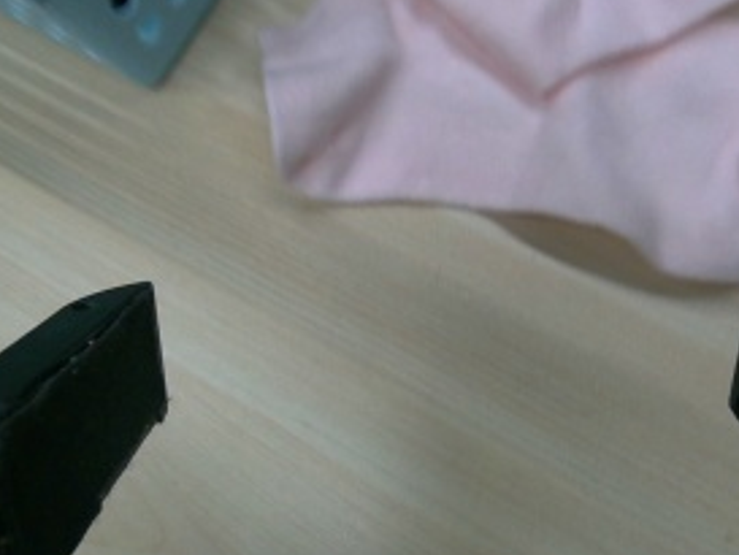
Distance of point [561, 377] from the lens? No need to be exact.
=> 0.17 meters.
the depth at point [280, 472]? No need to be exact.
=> 0.18 meters.
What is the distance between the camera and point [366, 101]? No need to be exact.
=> 0.19 meters.
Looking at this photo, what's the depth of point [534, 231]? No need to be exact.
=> 0.18 meters.
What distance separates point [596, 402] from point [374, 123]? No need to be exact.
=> 0.11 meters.
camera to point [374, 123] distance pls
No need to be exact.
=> 0.19 meters.
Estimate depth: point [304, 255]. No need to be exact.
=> 0.19 meters.
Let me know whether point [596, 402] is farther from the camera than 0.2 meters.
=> No.
